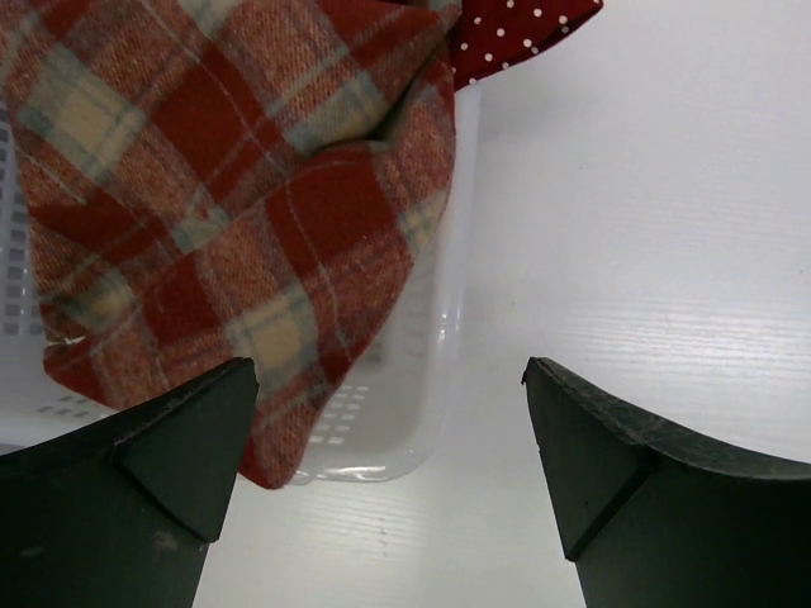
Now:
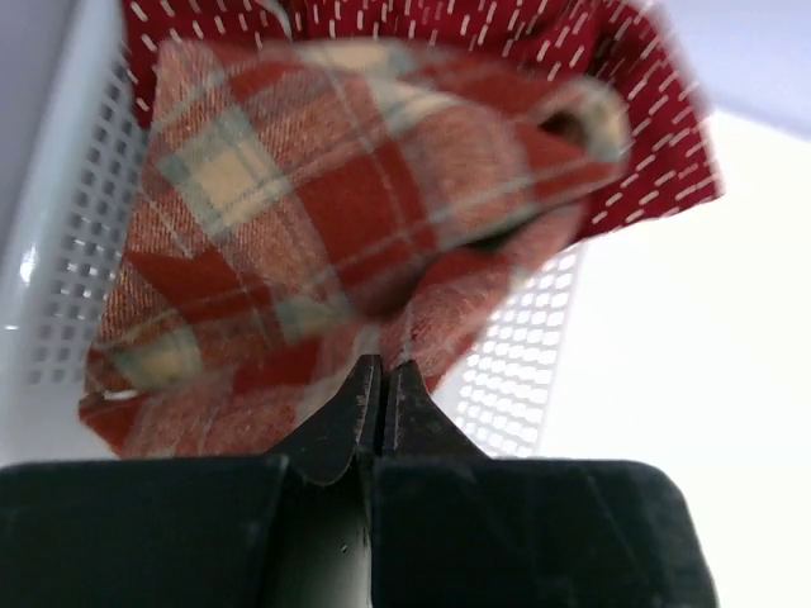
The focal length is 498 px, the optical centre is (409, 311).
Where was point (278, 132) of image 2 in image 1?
[107, 61]
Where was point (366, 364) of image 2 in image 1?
on the gripper
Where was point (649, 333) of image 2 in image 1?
[625, 221]
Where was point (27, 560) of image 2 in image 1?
on the gripper
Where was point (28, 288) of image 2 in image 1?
out of view
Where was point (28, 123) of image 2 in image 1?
out of view
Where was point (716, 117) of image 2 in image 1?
out of view
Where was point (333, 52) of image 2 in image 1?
out of view
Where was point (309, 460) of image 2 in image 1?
on the gripper
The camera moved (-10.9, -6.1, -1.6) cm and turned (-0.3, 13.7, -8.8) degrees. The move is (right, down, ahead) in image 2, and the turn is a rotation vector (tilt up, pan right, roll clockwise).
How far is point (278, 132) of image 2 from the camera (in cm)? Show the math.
In image 1: (107, 61)
Lens distortion: small
Without the rotation = (107, 61) rotated by (0.3, -13.7, 8.8) degrees = (-33, -53)
Shift in x = -33 − 278 = -311 px
Pixels from centre = -33 − 409 = -442 px
Depth = (focal length × move right − pixels from centre × move ahead) / shift = (498 × (-10.9) − (-442) × (-1.6)) / (-311) = (-5428.2 − 707.2) / (-311) = -6135.4 / (-311) = 19.7 cm
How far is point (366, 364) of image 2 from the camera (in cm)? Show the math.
In image 1: it moves with the camera, so can't triangulate
Depth ≈ 13.2 cm
